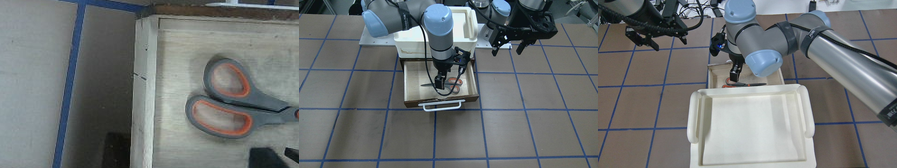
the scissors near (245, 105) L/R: Right
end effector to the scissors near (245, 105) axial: 26 centimetres
